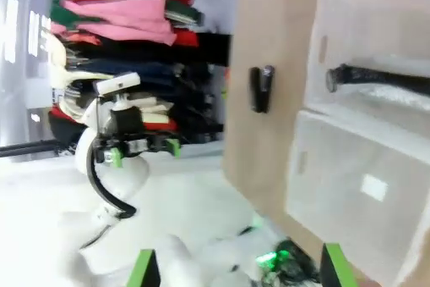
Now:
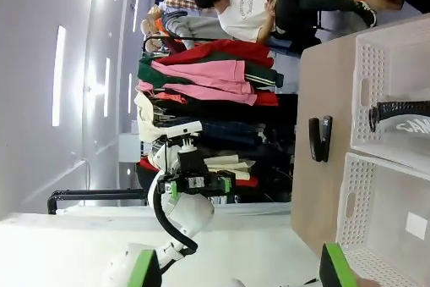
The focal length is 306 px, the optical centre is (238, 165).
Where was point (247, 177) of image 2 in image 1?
[166, 120]
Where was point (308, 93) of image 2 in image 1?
[247, 40]
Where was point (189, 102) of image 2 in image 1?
[104, 43]
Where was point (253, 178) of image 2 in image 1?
[171, 120]
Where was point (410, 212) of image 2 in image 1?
[368, 174]
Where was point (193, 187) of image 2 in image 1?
[134, 151]
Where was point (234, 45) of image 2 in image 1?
out of view
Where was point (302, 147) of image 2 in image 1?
[238, 96]
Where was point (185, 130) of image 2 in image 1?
[120, 85]
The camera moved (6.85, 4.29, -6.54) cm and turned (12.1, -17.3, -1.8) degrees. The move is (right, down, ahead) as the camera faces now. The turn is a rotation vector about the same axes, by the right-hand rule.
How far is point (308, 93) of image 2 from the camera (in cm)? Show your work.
In image 1: (247, 40)
Lens distortion: too large to triangulate
Depth by eye ≈ 87.6 cm
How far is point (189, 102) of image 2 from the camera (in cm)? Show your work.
In image 1: (104, 43)
Lens distortion: too large to triangulate
Depth by eye ≈ 183.3 cm
